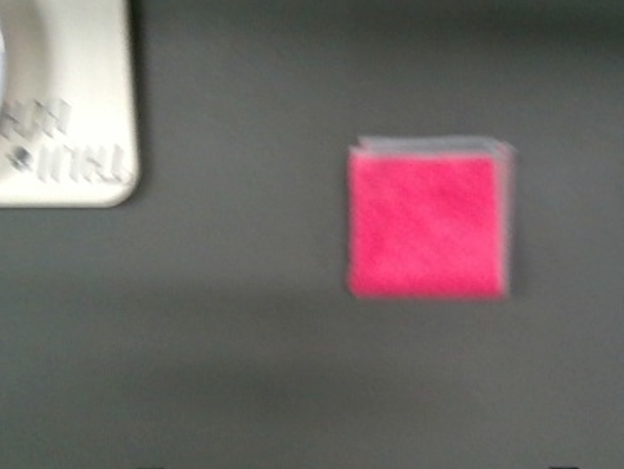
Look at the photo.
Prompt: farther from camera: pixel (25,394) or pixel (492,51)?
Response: Pixel (25,394)

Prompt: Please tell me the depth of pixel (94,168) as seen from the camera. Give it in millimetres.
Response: 563 mm

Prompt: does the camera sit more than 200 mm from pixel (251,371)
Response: Yes

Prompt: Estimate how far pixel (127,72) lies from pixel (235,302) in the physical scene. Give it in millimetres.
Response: 205 mm

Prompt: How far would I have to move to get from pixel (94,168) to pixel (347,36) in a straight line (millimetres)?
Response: 236 mm

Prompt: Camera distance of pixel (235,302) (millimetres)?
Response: 551 mm

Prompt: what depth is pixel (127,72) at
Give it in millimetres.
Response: 549 mm

